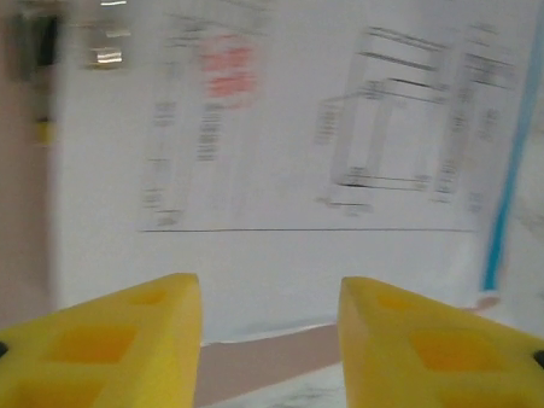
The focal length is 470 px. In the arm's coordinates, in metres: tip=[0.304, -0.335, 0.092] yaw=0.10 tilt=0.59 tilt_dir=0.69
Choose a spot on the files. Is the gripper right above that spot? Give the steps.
Files: at (366, 59)
Spot straight below the gripper: (163, 198)
Error right in the image ≈ 0.084 m
Error up in the image ≈ 0.046 m
Image right, in the arm's axes = (cos(yaw), sin(yaw)) = (cos(0.10), sin(0.10)) = (0.995, 0.100)
Image up, in the arm's axes = (-sin(yaw), cos(yaw)) = (-0.100, 0.995)
Move = error right × image right + error up × image up = 0.084 × (0.995, 0.100) + 0.046 × (-0.100, 0.995) = (0.079, 0.054) m
New position = tip + move = (0.304, -0.335) + (0.079, 0.054) = (0.383, -0.281) m
Length of the move = √(0.079² + 0.054²) = 0.096 m
Lined up (within 0.02 m)? 0.096 ≥ 0.02, so no
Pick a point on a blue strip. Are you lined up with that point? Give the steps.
Blue strip: at (520, 134)
Spot straight below the gripper: (163, 198)
Error right in the image ≈ 0.187 m
Error up in the image ≈ 0.008 m
Image right, in the arm's axes = (cos(yaw), sin(yaw)) = (cos(0.10), sin(0.10)) = (0.995, 0.100)
Image up, in the arm's axes = (-sin(yaw), cos(yaw)) = (-0.100, 0.995)
Move = error right × image right + error up × image up = 0.187 × (0.995, 0.100) + 0.008 × (-0.100, 0.995) = (0.185, 0.027) m
New position = tip + move = (0.304, -0.335) + (0.185, 0.027) = (0.489, -0.308) m
Length of the move = √(0.185² + 0.027²) = 0.187 m
Lined up (within 0.02 m)? 0.187 ≥ 0.02, so no
